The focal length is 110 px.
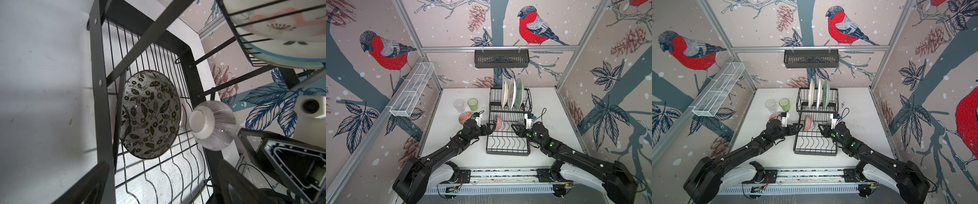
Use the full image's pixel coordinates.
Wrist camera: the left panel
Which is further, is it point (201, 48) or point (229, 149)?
point (201, 48)

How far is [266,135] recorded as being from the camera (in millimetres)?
190

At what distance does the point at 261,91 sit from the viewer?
1.867 feet

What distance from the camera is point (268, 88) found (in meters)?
0.55

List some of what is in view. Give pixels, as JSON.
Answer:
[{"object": "grey striped bowl", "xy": [211, 125]}]

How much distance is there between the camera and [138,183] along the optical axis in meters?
0.20

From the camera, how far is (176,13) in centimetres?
7.3

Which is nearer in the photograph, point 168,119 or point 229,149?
point 168,119

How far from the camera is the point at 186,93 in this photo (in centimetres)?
40.3

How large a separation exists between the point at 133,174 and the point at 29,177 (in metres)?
0.13

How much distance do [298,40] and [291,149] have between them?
0.12 m

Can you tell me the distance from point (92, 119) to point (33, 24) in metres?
0.15

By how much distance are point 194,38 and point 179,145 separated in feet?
1.94

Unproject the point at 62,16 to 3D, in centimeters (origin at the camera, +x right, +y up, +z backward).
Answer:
(-17.1, 13.3, -19.5)

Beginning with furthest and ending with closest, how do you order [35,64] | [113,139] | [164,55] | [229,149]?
1. [229,149]
2. [164,55]
3. [35,64]
4. [113,139]

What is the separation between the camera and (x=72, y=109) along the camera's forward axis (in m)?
0.17

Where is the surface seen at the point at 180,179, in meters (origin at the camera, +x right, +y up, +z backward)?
(0.041, -0.174, -0.267)

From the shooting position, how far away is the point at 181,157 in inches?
11.56
